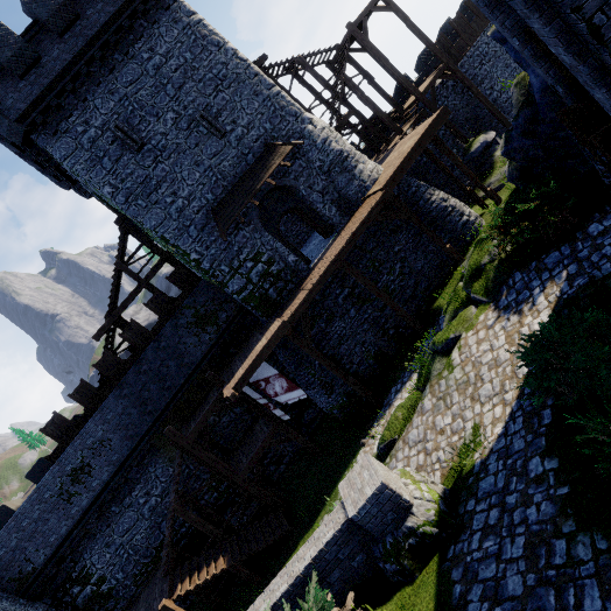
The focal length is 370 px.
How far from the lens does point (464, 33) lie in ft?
83.4

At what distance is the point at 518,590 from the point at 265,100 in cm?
2013

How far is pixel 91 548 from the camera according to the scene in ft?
60.4

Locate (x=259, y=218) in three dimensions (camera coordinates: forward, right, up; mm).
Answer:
(18688, -2370, 4420)

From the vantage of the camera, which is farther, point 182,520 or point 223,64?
point 182,520

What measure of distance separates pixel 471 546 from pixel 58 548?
20003 millimetres

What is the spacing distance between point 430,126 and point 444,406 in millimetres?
13412

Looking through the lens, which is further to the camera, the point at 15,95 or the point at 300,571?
the point at 15,95

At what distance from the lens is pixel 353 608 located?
24.4 ft

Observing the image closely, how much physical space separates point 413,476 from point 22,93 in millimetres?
20803

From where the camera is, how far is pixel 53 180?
2326cm

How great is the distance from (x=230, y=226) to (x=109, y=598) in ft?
65.1

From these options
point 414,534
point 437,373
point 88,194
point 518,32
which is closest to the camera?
point 414,534

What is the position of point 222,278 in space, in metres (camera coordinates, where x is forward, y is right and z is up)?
(18.37, -4.20, 1.39)

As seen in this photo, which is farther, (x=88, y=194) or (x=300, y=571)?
(x=88, y=194)

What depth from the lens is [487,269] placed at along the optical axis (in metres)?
12.3

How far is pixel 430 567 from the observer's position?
7.10 meters

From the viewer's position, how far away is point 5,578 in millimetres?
16828

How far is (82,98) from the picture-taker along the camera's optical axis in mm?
16285

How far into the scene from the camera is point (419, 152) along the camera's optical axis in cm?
1774

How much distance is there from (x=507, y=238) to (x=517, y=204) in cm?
117

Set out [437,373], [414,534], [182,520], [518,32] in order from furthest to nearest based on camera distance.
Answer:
[182,520] → [437,373] → [518,32] → [414,534]

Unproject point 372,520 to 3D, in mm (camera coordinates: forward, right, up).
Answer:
(7439, 1286, -4188)
